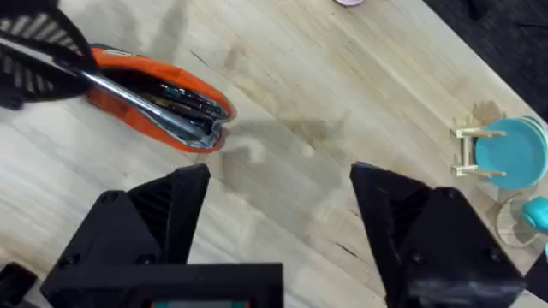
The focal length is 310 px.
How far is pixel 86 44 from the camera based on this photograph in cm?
25.5

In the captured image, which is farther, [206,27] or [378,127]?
[378,127]

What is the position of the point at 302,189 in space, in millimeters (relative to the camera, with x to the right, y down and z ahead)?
(42, 67, 524)

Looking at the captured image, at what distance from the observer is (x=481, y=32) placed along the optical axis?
1.497 m

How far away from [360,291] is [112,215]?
20.77 inches

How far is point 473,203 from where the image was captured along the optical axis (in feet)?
1.895

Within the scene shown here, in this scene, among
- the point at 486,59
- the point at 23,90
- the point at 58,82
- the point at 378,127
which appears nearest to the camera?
the point at 23,90

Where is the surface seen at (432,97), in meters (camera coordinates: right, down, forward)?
(0.271, -0.090, 0.546)

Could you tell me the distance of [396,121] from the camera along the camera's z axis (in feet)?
1.772

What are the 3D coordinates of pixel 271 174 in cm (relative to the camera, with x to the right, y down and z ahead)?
(-1.1, 4.0, 51.4)

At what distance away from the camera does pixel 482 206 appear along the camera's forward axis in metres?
0.580

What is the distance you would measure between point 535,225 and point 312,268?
399 millimetres

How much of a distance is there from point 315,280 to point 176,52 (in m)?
0.438

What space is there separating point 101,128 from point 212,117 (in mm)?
171

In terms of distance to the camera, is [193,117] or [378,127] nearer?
[193,117]

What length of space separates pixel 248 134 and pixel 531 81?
172.4 cm

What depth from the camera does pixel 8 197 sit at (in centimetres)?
45.7

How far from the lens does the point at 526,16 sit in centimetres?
152.8

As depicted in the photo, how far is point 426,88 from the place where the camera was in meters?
0.543

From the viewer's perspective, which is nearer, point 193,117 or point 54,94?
point 54,94

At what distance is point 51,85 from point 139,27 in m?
0.259

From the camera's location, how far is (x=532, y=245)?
1.975 ft

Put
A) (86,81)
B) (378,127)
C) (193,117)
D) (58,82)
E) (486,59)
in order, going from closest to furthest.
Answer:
(58,82) < (86,81) < (193,117) < (378,127) < (486,59)
